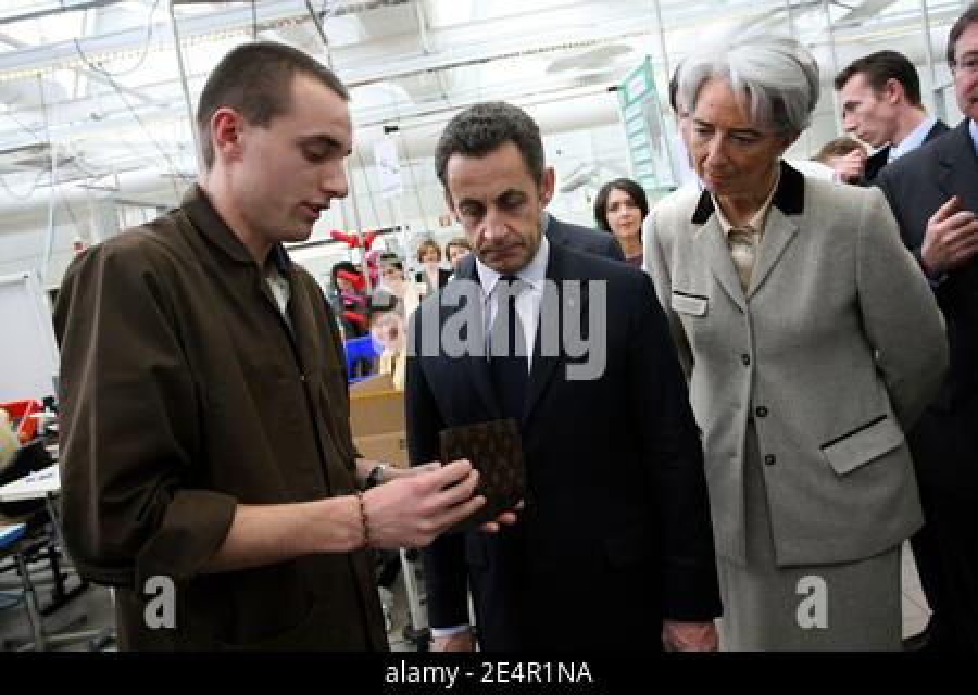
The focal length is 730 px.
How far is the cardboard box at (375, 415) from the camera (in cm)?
266.0
